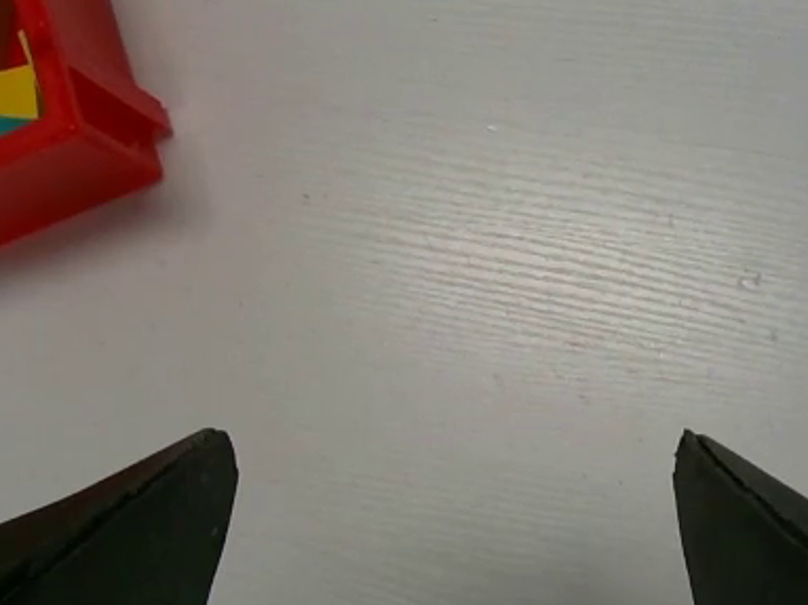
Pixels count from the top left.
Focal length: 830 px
<question>The red bin located at column 87, row 154 would vanish from the frame earliest under a pan in which direction, left or right?</question>
<answer>right</answer>
<question>If the yellow block located at column 11, row 87 were pushed directly toward the centre of the photo, which way would it move in the image, right or left?</question>
<answer>right</answer>
<question>Hit the yellow block located at column 11, row 87 sideways toward the nearest side edge of the frame. Which way is that, left or right?</question>
<answer>left</answer>
